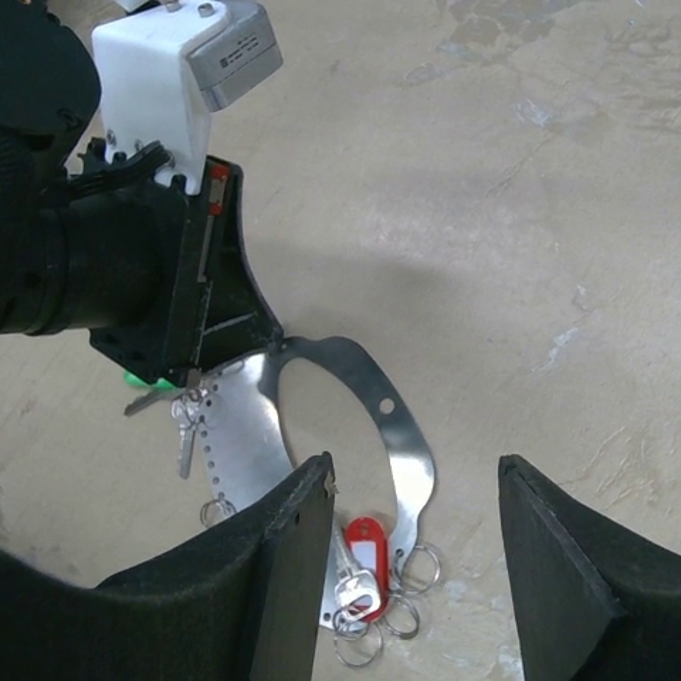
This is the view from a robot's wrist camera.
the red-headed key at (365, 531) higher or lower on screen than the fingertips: lower
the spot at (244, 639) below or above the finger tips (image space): below
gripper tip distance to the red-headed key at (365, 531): 0.175 m
